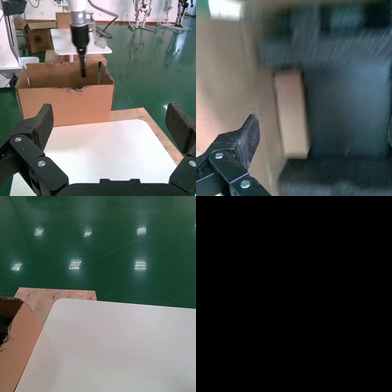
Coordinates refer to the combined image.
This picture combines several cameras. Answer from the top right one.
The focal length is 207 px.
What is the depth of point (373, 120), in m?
0.403
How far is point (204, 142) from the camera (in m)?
0.234
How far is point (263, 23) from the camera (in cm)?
33.4
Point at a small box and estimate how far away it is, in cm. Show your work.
Location: (291, 113)
Edges: (278, 116), (306, 112)
Size in pixels = sqrt((306 - 278)**2 + (116 - 112)**2) = 28 px
True size ~ 6.1 cm
Distance from the camera = focal length * true size / size in pixels = 207 * 6.1 / 28 = 45.1 cm
